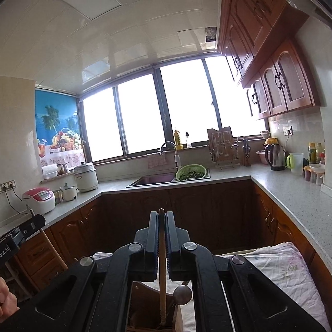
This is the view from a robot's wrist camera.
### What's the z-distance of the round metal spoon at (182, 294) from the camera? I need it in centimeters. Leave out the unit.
18.5

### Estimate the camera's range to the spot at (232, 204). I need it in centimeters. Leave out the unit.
122.0

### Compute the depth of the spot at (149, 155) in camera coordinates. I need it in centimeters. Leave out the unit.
192.5

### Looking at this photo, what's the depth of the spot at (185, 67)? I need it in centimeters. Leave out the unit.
184.0

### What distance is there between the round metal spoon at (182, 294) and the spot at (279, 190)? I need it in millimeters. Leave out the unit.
853

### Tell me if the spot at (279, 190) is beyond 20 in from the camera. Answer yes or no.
Yes.

